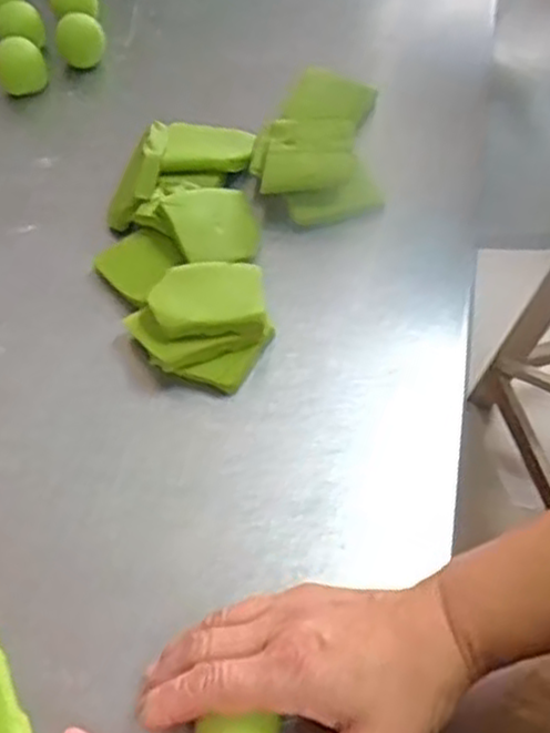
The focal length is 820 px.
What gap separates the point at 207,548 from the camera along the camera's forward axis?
1.580ft

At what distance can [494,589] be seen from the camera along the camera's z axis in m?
0.38

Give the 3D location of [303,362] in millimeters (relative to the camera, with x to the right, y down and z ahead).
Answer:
(18, -4, 544)

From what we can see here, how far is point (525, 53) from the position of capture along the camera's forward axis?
0.75 meters

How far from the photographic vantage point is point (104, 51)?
73.0 centimetres

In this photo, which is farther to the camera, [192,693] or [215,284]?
[215,284]

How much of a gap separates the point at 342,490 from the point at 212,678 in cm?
14.6

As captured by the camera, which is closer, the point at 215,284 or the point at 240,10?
the point at 215,284

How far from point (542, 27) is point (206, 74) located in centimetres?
30.1

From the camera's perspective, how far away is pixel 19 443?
1.644 ft

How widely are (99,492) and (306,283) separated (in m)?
0.20

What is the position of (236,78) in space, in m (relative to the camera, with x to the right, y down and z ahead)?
(-0.033, -0.249, 0.685)

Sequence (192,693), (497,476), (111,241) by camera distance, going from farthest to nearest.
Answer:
(497,476) > (111,241) > (192,693)

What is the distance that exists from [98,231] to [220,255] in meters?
0.10

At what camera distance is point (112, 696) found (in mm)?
435

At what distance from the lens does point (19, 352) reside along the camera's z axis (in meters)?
0.54

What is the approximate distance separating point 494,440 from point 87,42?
37.26 inches

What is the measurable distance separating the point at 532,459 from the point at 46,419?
3.092 ft

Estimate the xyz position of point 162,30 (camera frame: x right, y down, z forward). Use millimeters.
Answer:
(-105, -315, 736)

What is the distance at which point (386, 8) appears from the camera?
78.7 centimetres

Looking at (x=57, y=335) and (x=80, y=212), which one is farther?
(x=80, y=212)

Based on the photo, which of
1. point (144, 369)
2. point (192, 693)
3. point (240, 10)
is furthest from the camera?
point (240, 10)

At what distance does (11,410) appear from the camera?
0.51 meters
